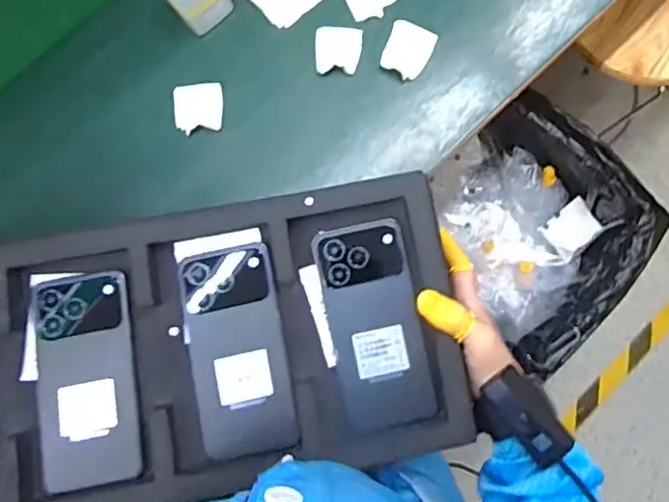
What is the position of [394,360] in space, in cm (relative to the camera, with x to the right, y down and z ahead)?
(4.9, 8.5, 46.8)

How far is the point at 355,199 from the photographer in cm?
46.7

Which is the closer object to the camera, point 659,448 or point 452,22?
point 452,22

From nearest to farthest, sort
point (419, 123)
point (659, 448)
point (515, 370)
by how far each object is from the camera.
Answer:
point (515, 370) → point (419, 123) → point (659, 448)

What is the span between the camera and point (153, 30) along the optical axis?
590 millimetres

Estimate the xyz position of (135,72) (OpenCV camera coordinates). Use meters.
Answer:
(-0.213, -0.194, 0.587)

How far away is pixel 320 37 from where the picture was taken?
0.590m

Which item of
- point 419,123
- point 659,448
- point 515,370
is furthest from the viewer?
point 659,448

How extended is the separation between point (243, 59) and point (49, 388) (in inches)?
14.19

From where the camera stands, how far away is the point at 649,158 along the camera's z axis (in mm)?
1279

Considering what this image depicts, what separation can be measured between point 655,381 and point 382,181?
1.062 meters

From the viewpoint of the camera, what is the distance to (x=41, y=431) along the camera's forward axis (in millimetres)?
470

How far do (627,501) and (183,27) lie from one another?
121.7 cm

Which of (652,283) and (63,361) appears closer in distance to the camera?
(63,361)

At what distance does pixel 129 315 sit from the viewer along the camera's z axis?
1.554ft

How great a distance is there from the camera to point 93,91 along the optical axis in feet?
1.913

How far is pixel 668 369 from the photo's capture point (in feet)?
4.040

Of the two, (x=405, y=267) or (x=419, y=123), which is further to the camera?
(x=419, y=123)

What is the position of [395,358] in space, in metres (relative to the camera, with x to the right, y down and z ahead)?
(0.050, 0.084, 0.468)

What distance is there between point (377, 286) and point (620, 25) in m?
0.727

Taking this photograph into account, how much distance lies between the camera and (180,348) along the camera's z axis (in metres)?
0.479

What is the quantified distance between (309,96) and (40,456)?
0.398 metres

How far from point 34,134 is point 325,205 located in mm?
333
